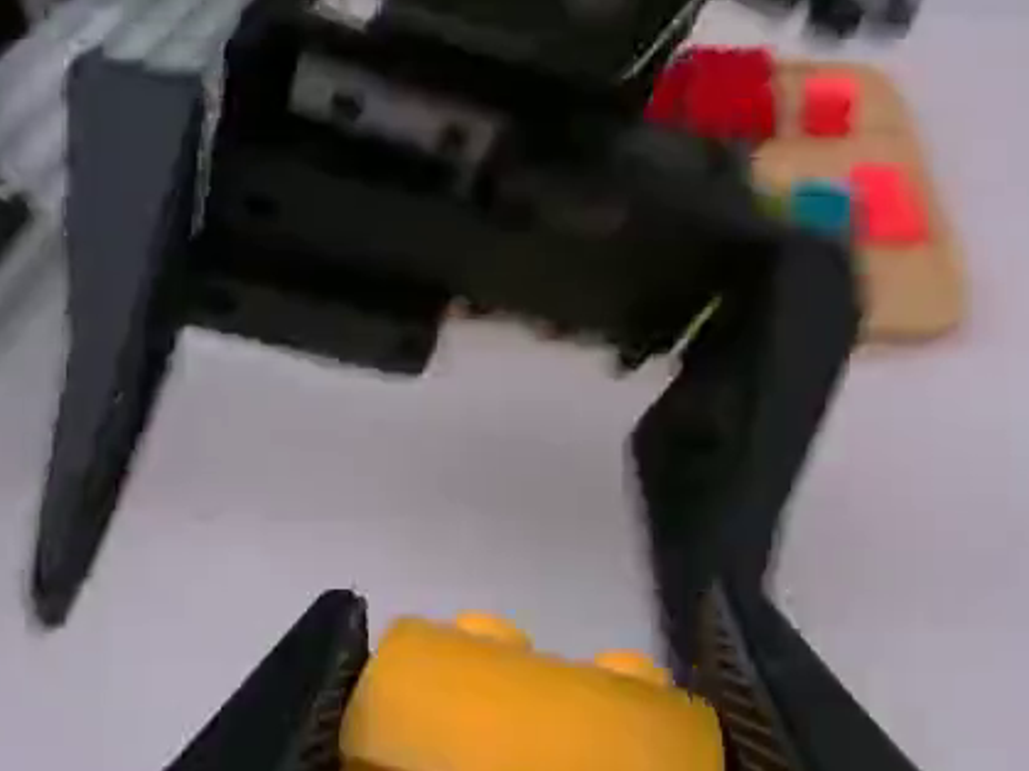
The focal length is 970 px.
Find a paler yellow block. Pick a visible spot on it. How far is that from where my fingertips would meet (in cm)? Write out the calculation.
Where the fingertips would meet: at (545, 639), depth ≈ 9.5 cm
Paler yellow block: at (494, 752), depth ≈ 7.5 cm
Forward = object depth − fingertip depth = 7.5 − 9.5 = -2.0 cm
Right of the fingertips ≈ -0.4 cm
Down from the fingertips ≈ 0.2 cm
Distance = √(forward² + right² + down²) = √((-2.0)² + (-0.4)² + 0.2²) = 2.0 cm
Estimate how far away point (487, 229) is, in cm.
17.5
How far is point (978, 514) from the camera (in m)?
0.404
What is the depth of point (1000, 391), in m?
0.455
